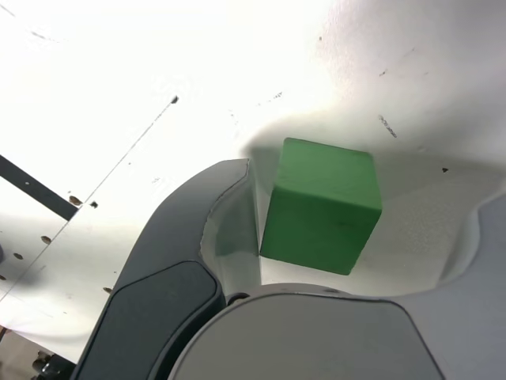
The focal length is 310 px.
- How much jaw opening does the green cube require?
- 3.8 cm
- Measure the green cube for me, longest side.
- 5.4 cm
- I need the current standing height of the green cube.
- 4.5 cm
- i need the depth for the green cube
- 10.9 cm
